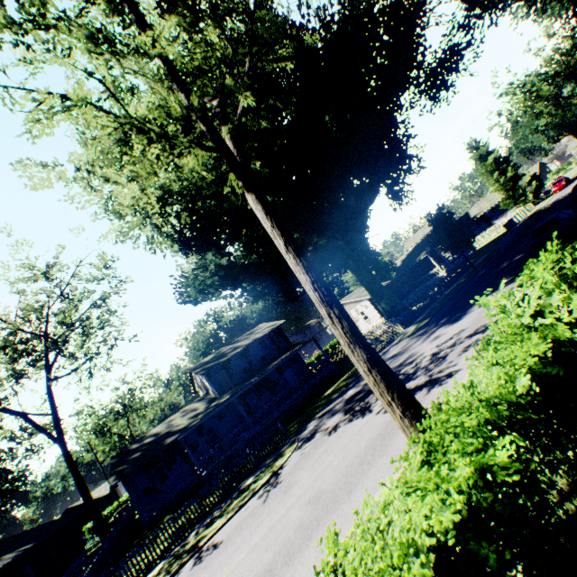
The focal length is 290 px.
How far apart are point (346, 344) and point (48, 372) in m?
35.1

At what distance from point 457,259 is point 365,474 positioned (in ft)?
143

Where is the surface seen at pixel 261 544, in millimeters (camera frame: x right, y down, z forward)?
(-840, 8106, 9117)

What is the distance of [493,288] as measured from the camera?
1853cm

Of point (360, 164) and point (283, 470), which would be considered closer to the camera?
point (283, 470)

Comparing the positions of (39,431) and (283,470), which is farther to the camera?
(39,431)

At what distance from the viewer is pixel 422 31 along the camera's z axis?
21.9 m

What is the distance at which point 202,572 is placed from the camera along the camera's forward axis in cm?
1020

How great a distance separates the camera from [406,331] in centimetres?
2489

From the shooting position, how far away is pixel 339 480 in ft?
31.0

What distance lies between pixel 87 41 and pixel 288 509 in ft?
47.1

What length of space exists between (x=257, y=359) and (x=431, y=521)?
30.9m

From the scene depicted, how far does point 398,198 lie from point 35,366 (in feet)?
144

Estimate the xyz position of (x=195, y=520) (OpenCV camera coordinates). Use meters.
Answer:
(-4.99, 12.40, 15.41)

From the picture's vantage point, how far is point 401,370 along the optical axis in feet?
51.7

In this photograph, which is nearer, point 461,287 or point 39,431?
point 461,287

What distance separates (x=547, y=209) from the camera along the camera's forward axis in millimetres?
34688

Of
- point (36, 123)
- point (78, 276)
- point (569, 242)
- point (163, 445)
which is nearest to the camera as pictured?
point (36, 123)

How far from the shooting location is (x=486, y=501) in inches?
105

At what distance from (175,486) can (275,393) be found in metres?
12.0

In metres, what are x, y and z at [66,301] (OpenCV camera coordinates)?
(-24.57, 1.45, 31.89)

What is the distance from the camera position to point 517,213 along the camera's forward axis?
44.8m

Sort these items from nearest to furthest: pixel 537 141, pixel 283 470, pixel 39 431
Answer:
pixel 283 470 → pixel 39 431 → pixel 537 141
